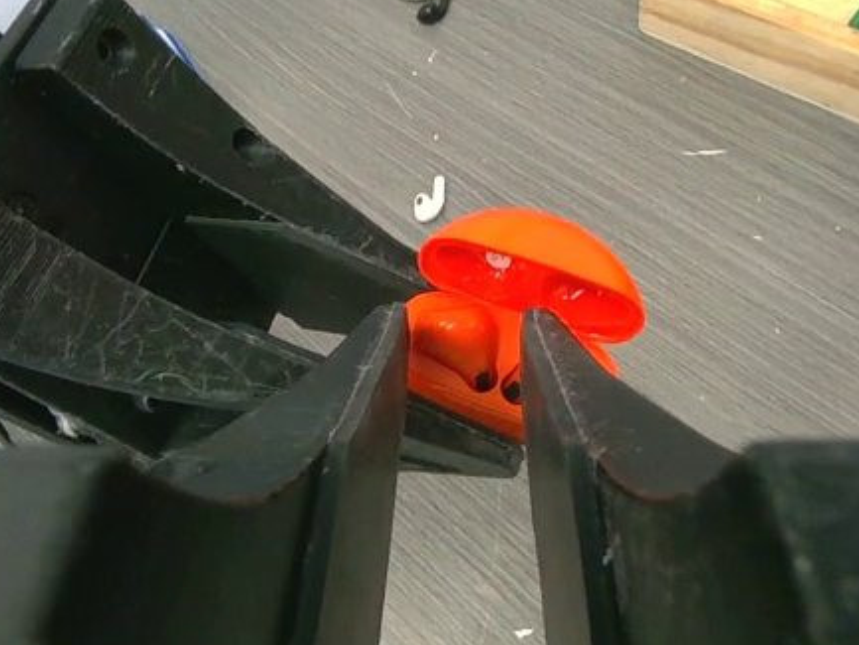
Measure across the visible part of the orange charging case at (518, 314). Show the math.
Actual size ≈ 4.4 cm
Edge pixels: (470, 417), (564, 220)
Size in pixels = sqrt((564 - 470)^2 + (417 - 220)^2) = 218 px
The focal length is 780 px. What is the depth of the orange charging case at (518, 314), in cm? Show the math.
Distance = focal length * actual size / size in pixels = 780 * 4.4 / 218 = 15.7 cm
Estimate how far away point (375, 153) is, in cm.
48.0
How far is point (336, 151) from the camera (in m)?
0.485
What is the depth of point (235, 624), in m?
0.057
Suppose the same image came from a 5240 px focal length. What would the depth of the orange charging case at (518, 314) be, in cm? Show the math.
Distance = focal length * actual size / size in pixels = 5240 * 4.4 / 218 = 105.8 cm
